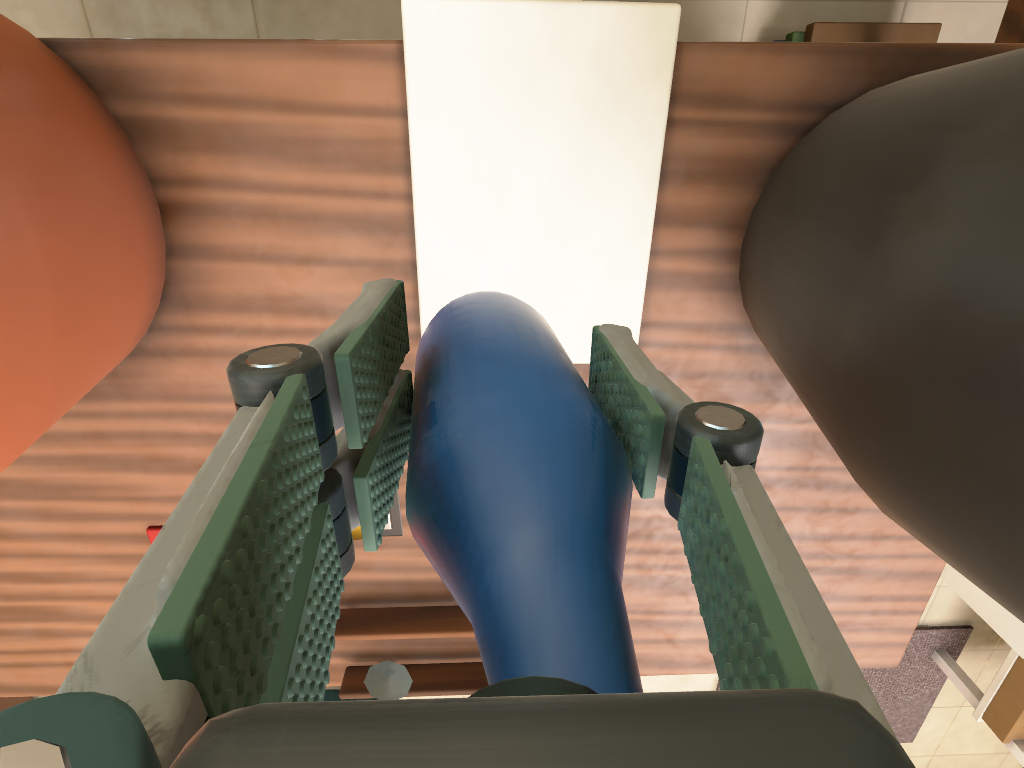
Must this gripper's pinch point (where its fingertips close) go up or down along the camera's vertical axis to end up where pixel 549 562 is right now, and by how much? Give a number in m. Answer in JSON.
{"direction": "down", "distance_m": 0.035}

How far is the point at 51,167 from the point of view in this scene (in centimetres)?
30.5

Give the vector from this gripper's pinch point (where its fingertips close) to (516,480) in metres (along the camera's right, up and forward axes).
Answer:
(0.004, -0.021, -0.058)

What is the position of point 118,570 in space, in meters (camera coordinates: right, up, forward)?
(-0.443, -0.210, 0.593)

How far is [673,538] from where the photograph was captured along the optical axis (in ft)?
1.975

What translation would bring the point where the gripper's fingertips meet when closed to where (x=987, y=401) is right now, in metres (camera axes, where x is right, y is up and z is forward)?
(0.187, -0.006, 0.028)

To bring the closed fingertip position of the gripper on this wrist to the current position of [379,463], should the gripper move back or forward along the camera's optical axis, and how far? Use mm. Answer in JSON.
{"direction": "back", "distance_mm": 29}

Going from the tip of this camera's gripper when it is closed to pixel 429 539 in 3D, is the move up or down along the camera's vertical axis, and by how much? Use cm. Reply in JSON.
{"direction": "down", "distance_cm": 3.8}

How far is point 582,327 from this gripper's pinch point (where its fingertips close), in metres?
0.311

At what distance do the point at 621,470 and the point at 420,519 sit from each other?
53 mm

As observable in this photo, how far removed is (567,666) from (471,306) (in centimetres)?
14.6

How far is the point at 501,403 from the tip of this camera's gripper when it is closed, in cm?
4.3

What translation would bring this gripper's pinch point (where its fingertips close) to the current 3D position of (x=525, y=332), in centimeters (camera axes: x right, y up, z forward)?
(0.8, 1.8, 0.7)

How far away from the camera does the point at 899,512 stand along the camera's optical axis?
282mm

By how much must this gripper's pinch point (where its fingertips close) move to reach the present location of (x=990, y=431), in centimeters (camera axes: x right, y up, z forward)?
(18.8, -1.8, 2.8)

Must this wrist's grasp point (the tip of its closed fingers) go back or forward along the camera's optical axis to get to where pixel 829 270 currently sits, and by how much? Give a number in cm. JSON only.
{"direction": "forward", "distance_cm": 12.5}

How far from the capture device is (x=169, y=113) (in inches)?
15.83

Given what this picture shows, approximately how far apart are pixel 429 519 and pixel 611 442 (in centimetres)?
5.0

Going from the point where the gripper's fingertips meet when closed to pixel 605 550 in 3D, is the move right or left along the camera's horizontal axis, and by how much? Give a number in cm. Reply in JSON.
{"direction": "right", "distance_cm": 2.3}

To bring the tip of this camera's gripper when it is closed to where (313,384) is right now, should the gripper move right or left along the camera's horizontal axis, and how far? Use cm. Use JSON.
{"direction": "left", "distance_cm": 4.1}
